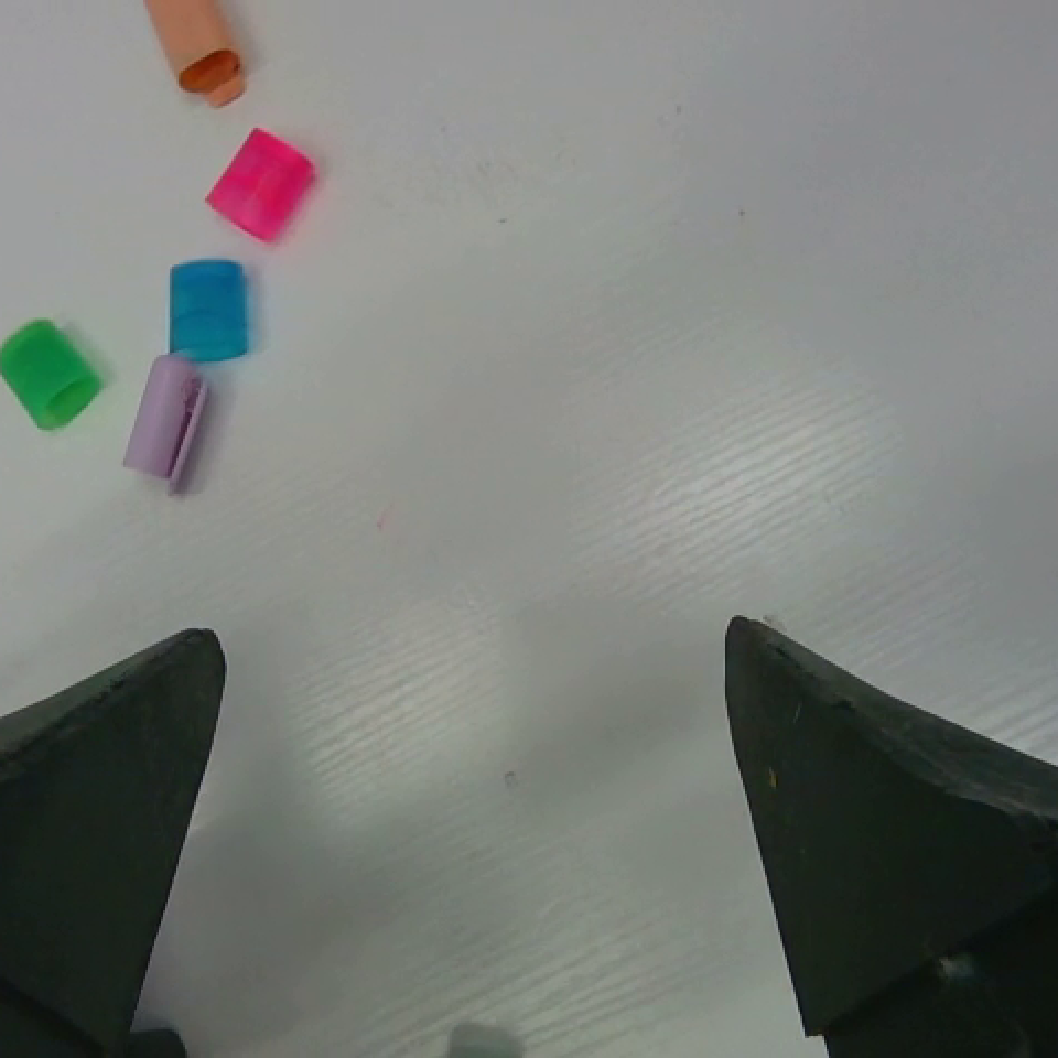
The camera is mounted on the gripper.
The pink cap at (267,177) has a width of 26 millimeters.
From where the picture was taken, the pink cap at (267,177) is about 288 millimeters away.
